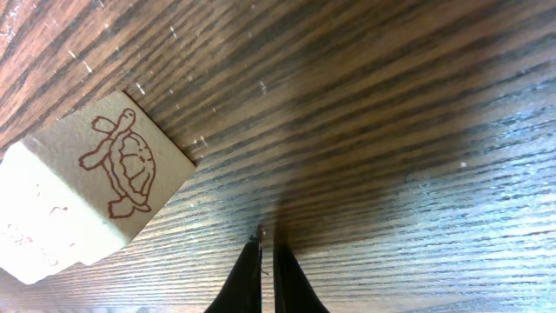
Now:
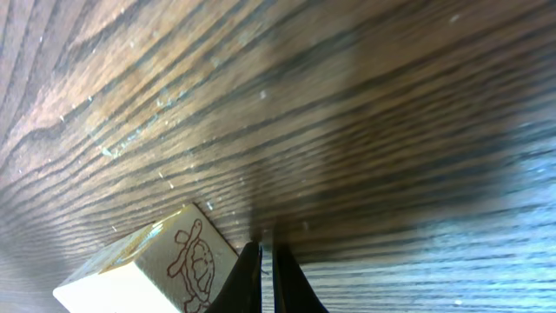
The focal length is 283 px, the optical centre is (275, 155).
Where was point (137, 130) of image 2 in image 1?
out of view
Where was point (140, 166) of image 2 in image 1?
[44, 45]
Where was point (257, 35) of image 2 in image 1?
out of view
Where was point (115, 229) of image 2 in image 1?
hidden
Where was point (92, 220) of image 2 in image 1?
hidden
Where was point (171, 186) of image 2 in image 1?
[88, 69]
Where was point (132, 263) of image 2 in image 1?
[19, 145]
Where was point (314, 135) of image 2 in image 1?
out of view
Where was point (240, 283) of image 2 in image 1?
on the gripper
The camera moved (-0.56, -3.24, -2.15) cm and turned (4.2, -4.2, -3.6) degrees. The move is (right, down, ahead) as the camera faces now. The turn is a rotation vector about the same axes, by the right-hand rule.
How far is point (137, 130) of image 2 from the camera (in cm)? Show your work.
In image 1: out of view, so can't triangulate
Depth by eye ≈ 9.7 cm
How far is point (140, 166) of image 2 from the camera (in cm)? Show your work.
In image 1: (44, 45)
Lens distortion: small
Without the rotation = (44, 45) rotated by (-4.2, 4.2, 3.6) degrees = (88, 61)
Disparity in y = 61 - 166 = -105 px
Pixels from centre = 61 - 155 = -94 px
Depth = (focal length · move down - pixels from centre · move ahead) / disparity = (283 · (-3.24) - (-94) · (-2.15)) / (-105) = (-916.92 - 202.1) / (-105) = -1119.02 / (-105) = 10.7 cm
